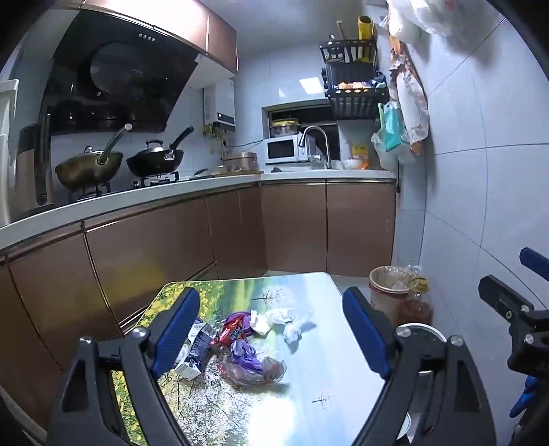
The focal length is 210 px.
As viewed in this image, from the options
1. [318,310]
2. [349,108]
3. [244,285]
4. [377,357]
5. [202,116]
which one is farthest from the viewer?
[202,116]

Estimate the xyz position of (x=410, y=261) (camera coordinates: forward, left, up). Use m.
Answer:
(1.035, -0.815, -0.180)

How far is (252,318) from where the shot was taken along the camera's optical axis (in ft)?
1.476

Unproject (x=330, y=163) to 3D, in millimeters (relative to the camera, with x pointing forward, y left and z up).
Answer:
(1600, -470, 547)

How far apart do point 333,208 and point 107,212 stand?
120.0 cm

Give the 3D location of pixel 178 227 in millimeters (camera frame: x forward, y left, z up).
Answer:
(754, 358, 13)

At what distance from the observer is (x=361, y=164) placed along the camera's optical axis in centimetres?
135.2

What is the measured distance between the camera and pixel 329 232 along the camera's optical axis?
1349 mm

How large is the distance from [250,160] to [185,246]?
1.224 m

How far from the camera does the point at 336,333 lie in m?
0.417

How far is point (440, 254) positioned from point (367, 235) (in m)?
0.568

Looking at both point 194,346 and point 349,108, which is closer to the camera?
point 194,346

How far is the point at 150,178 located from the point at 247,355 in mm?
992

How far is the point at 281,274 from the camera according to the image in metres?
1.566

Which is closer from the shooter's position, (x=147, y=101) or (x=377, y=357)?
(x=377, y=357)

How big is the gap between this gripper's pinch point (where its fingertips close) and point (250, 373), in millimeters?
257

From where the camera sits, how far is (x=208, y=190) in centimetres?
91.2

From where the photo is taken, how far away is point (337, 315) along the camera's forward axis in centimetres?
47.8

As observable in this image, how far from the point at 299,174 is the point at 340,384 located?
1.213 m

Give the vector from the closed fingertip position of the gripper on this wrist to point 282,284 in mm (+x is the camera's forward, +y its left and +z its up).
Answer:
(525, -33, -137)

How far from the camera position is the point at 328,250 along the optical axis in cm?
138.6

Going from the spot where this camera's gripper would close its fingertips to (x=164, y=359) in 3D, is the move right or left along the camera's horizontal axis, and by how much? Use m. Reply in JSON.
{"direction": "left", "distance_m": 0.045}

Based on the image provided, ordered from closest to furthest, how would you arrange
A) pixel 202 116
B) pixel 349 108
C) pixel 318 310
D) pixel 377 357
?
pixel 377 357, pixel 318 310, pixel 349 108, pixel 202 116

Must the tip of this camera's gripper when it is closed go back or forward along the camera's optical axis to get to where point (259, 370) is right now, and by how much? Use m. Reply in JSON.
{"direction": "forward", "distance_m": 0.189}

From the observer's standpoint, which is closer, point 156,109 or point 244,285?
point 244,285

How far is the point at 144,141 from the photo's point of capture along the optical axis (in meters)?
1.075

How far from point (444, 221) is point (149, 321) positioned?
1155 mm
